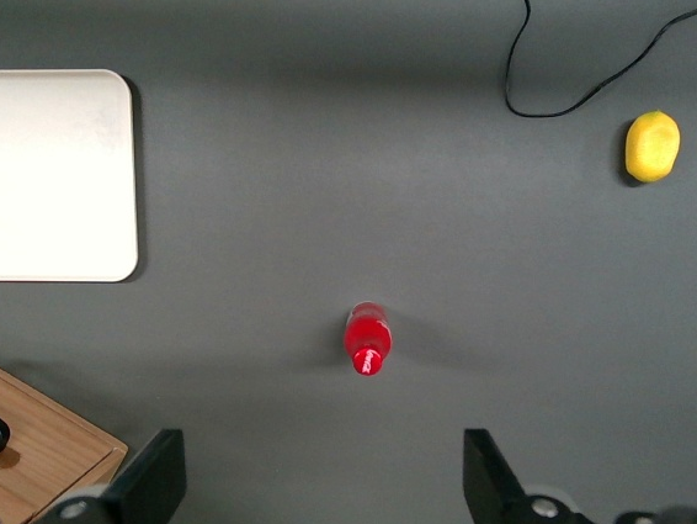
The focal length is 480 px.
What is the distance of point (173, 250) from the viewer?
623 mm

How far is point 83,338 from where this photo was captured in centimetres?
63.6

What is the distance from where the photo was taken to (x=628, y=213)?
0.604 meters

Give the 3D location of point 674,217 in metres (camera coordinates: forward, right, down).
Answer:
(0.603, 0.416, -0.057)

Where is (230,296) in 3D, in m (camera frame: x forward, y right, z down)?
(0.626, -0.155, 0.046)

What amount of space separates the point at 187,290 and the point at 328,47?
1.178 feet

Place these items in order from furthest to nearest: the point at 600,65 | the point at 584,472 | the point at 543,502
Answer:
the point at 584,472
the point at 600,65
the point at 543,502

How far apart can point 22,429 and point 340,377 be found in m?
0.392

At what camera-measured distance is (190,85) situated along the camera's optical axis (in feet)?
1.982

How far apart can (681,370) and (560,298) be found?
191mm

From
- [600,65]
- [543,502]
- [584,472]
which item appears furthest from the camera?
[584,472]

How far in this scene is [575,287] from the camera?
0.614m

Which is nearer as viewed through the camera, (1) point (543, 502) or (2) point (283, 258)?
(1) point (543, 502)

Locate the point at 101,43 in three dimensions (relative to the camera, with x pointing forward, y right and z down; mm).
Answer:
(602, -312, -275)

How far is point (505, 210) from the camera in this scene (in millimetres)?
608

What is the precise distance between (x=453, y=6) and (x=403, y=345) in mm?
430

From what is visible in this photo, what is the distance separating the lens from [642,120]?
1.880 ft

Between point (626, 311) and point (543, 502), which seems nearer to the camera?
point (543, 502)

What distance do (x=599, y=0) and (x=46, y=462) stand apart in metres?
0.860

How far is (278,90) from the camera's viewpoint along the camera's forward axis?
602 millimetres

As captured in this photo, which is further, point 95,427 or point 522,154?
point 95,427

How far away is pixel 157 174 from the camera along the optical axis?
2.017ft

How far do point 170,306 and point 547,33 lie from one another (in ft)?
1.941
